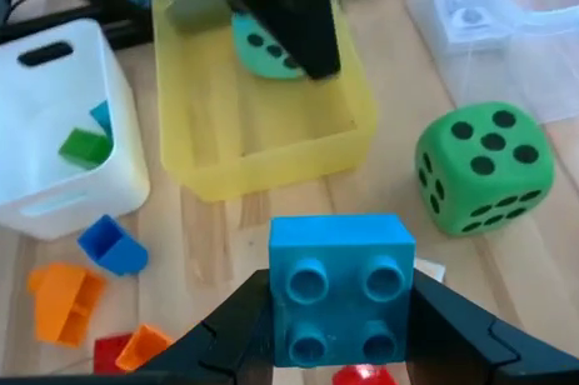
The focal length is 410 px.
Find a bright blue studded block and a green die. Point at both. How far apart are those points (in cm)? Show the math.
Bright blue studded block: pixel (340, 255), depth ~ 8.7 cm
Green die: pixel (483, 155), depth ~ 29.0 cm
Difference in the image plane ~ 13.2 cm
Depth difference = 29.0 - 8.7 = 20.3 cm
Straight-line distance = sqrt(difference in the image plane**2 + depth difference**2) = sqrt(13.2**2 + 20.3**2) = 24.2 cm
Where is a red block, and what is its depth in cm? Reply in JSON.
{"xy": [363, 383], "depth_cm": 28.2}
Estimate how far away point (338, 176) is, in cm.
38.9
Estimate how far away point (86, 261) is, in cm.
38.2
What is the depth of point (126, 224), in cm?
39.4
